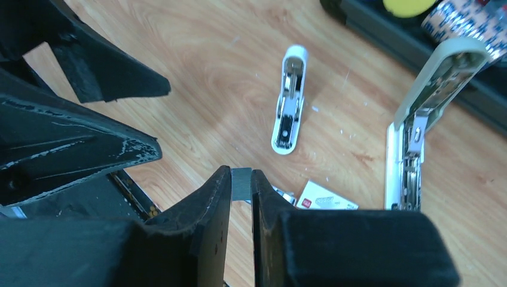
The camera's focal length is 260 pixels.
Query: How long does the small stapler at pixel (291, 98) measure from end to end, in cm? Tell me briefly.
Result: Probably 11.2 centimeters.
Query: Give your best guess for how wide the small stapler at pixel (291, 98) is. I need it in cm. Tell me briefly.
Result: It's about 2.6 centimeters across.
